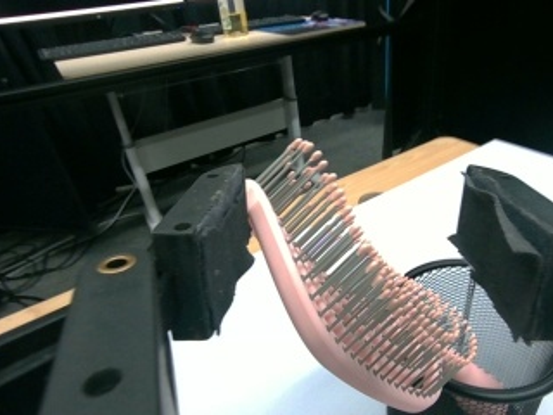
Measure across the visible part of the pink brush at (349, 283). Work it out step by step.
Physical size ~ 2.8 cm
Endpoints: (297, 329), (380, 257)
Size in the image = sqrt((380 - 297)**2 + (329 - 257)**2) = 110 px
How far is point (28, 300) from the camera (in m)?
1.34
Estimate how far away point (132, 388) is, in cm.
4.7
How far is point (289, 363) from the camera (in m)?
0.29
